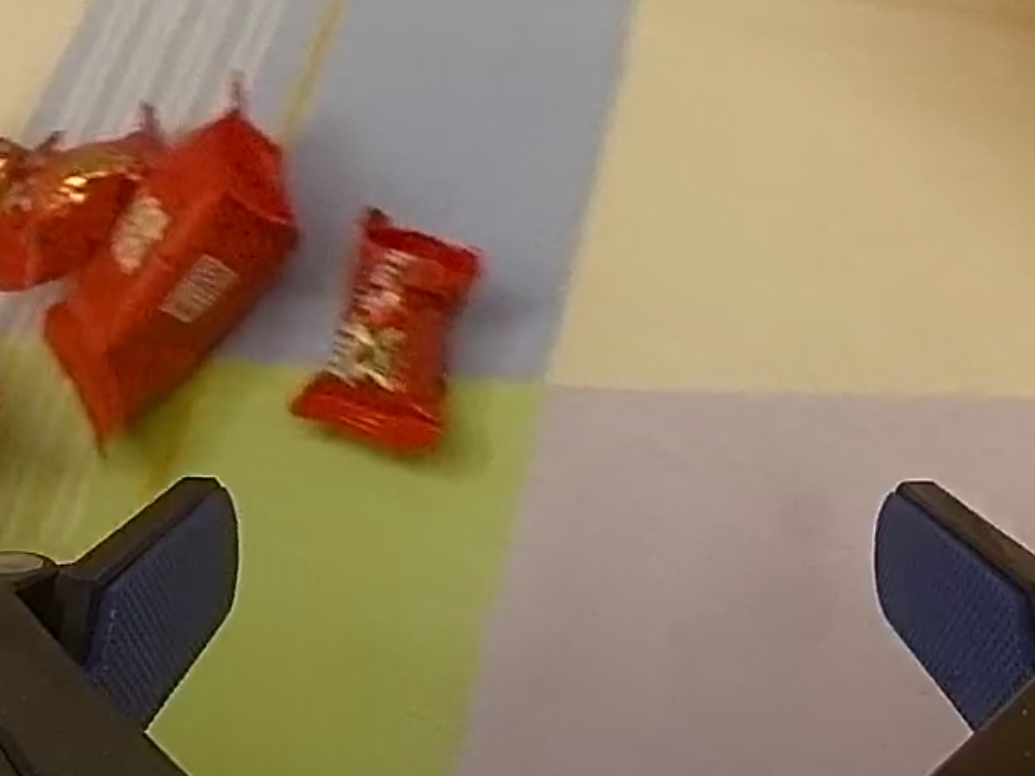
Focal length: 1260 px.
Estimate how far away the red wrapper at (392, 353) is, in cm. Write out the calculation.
True size ≈ 3.7 cm
Endpoints: (359, 438), (437, 238)
Size in pixels = √((437 − 359)² + (438 − 238)²) = 215 px
Depth = focal length × true size / size in pixels = 1260 × 3.7 / 215 = 21.7 cm
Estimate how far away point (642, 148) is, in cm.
23.6
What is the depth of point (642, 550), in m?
0.19
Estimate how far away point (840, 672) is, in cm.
17.5
